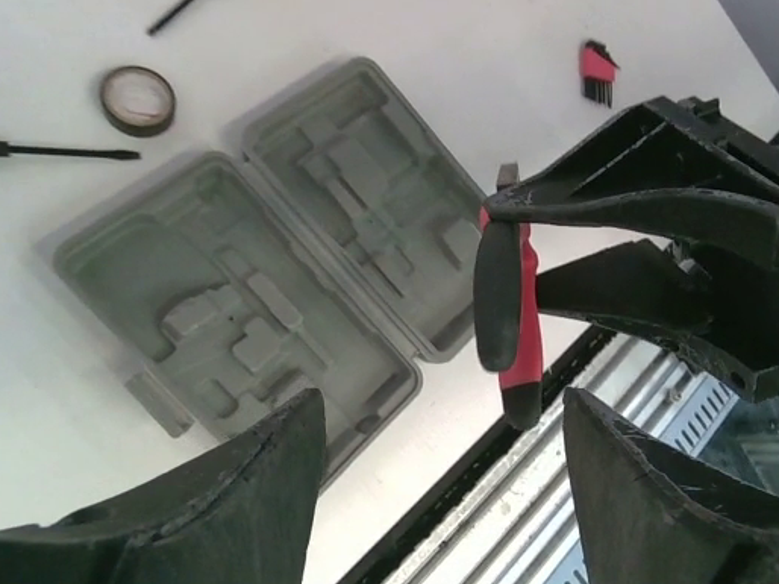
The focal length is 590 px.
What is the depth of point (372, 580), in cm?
38.0
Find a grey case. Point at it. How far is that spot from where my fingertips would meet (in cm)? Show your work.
Where the fingertips would meet: pixel (442, 402), depth ~ 14.9 cm
Grey case: pixel (311, 263), depth ~ 37.8 cm
Ahead = object depth - fingertip depth = 37.8 - 14.9 = 22.9 cm
Right of the fingertips ~ -8.7 cm
Down from the fingertips ~ -6.1 cm
Total distance = sqrt(ahead**2 + right**2 + down**2) = sqrt(22.9**2 + (-8.7)**2 + (-6.1)**2) = 25.2 cm
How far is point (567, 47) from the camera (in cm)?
53.5
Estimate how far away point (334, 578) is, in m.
0.370
